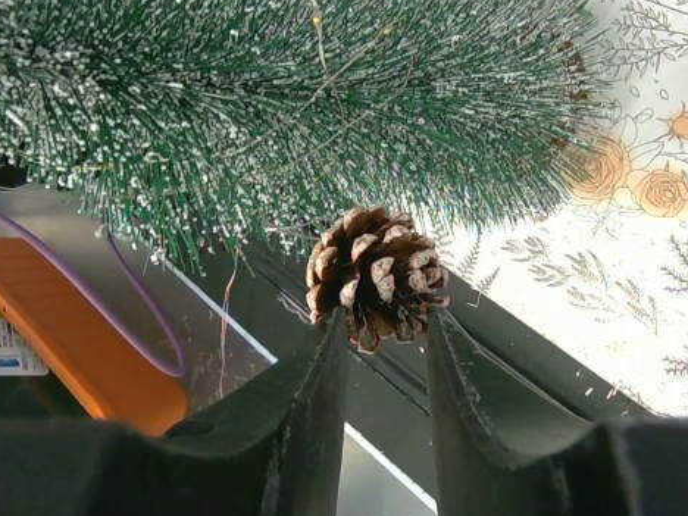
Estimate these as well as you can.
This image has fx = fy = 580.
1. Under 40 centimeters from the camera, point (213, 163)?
Yes
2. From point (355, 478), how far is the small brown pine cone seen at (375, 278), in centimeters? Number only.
38
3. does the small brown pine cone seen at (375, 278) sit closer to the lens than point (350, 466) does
Yes
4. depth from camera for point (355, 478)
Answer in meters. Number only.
0.48
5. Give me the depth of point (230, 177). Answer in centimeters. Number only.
17
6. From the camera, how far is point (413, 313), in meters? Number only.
0.15
